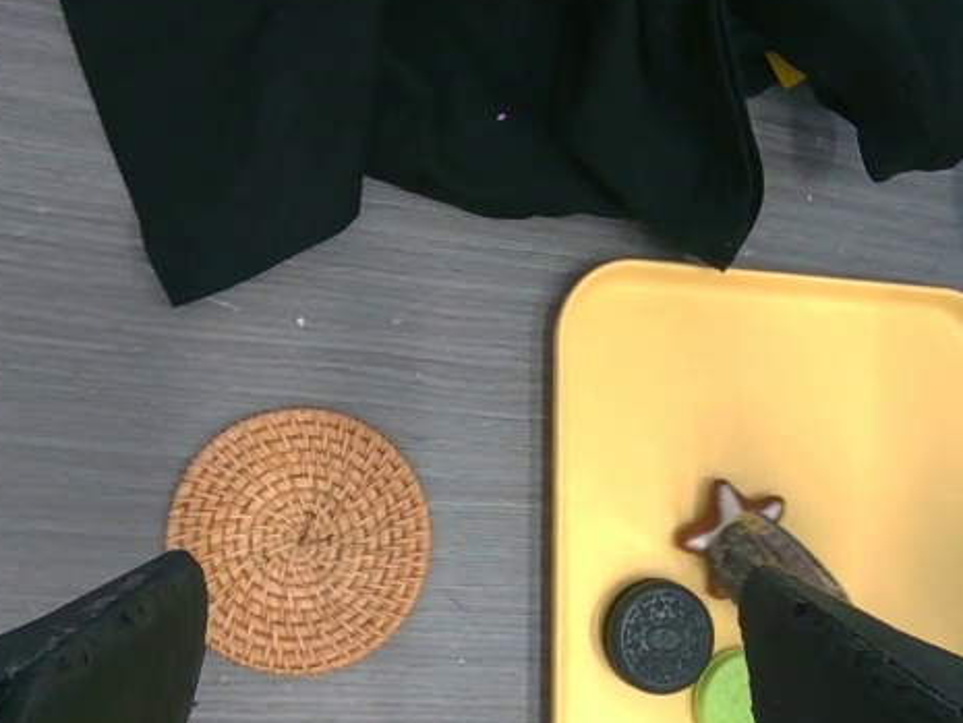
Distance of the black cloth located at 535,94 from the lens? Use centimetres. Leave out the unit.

34.0

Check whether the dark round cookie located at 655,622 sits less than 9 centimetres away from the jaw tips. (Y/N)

N

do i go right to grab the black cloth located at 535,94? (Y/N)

Y

